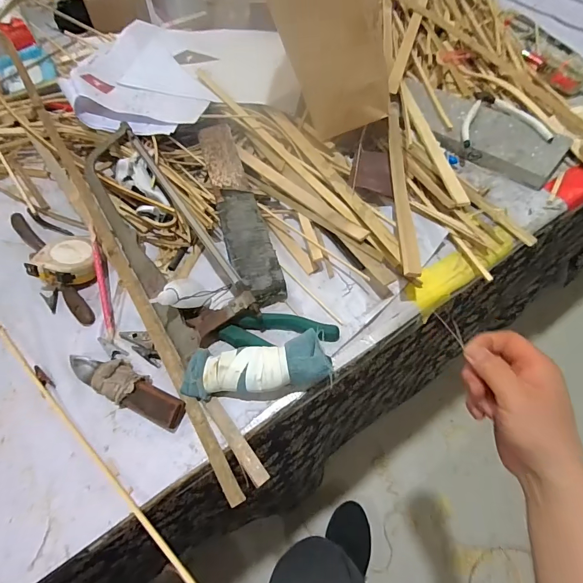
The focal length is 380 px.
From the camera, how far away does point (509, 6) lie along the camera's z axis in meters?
0.853

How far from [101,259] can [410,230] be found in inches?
15.37

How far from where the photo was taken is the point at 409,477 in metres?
1.020

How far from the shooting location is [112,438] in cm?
38.7

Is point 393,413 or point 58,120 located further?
point 393,413

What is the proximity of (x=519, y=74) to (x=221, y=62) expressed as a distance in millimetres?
538

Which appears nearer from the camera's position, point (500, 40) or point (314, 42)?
point (314, 42)

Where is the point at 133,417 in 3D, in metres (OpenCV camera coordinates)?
(-0.167, 0.133, 0.404)

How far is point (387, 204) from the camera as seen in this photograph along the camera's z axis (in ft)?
1.707

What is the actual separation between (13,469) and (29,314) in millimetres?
185

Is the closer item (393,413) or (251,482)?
(251,482)

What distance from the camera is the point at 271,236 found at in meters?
0.510

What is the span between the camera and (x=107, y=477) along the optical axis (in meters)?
0.361

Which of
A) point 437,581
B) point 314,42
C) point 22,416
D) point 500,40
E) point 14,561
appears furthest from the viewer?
point 437,581

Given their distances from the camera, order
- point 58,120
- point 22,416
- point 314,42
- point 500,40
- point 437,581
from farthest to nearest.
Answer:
1. point 437,581
2. point 500,40
3. point 58,120
4. point 314,42
5. point 22,416

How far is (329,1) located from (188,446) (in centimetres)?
52.2

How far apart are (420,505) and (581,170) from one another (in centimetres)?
85.4

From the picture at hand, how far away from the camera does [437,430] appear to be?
3.421 feet

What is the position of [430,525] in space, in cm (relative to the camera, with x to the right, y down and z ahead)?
(35.4, 59.4, 96.8)

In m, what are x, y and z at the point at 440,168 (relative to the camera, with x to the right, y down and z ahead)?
(0.213, -0.175, 0.544)

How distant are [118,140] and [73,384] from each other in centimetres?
36.0

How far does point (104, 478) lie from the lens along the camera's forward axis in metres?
0.362

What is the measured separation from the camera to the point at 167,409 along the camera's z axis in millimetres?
374
